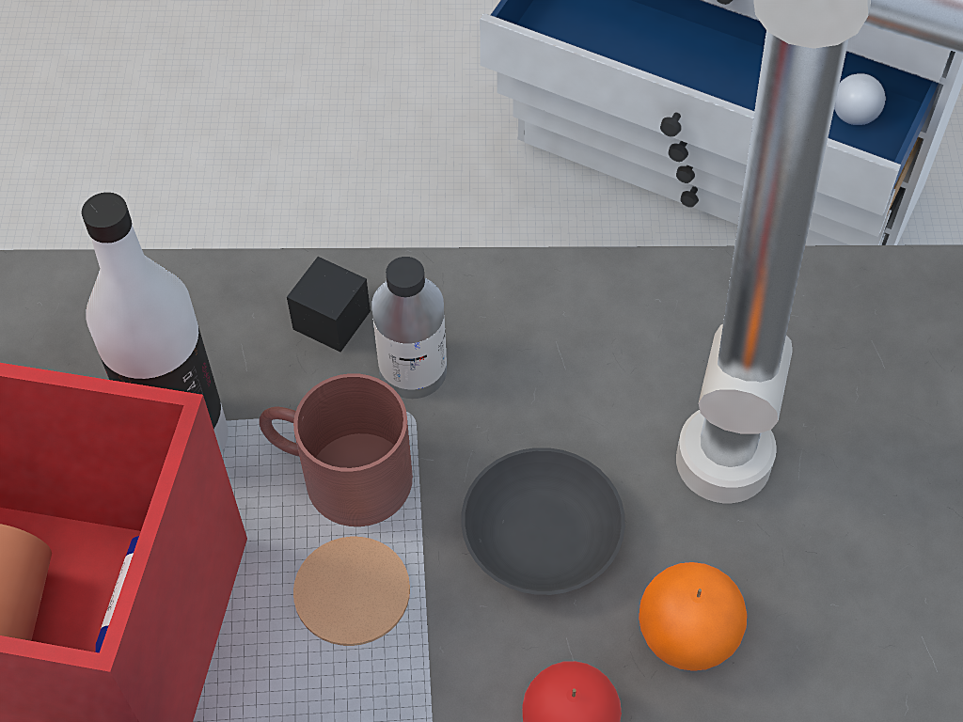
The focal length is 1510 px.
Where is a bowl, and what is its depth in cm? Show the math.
Location: (543, 521)
Edges: (461, 521), (624, 521)
Apparent size = 624 - 461 = 163 px
Real size ~ 12.8 cm
Depth = focal length * real size / apparent size = 1510 * 12.8 / 163 = 118.6 cm
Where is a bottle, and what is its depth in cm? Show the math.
Location: (410, 330)
Edges: (374, 330), (444, 325)
Apparent size = sqrt((444 - 374)**2 + (330 - 325)**2) = 70 px
Real size ~ 5.6 cm
Depth = focal length * real size / apparent size = 1510 * 5.6 / 70 = 120.8 cm
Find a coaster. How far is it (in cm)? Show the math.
Location: (352, 590)
Edges: (293, 591), (409, 591)
Apparent size = 409 - 293 = 116 px
Real size ~ 9.0 cm
Depth = focal length * real size / apparent size = 1510 * 9.0 / 116 = 117.2 cm
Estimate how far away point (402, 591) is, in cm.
117.5
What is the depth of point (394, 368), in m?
1.243
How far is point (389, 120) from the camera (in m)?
2.441
